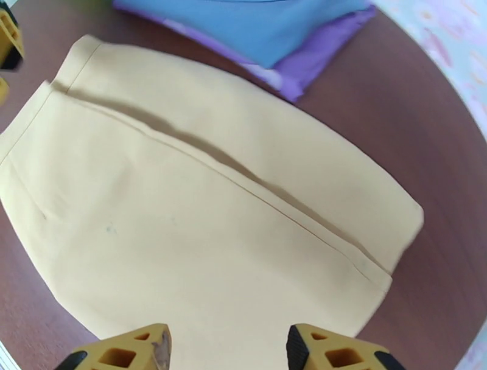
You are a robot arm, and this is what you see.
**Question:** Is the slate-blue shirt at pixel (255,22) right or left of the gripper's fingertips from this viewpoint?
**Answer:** right

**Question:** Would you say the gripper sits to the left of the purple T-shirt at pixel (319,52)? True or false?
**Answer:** true

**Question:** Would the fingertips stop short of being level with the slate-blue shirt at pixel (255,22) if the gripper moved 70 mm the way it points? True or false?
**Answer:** true

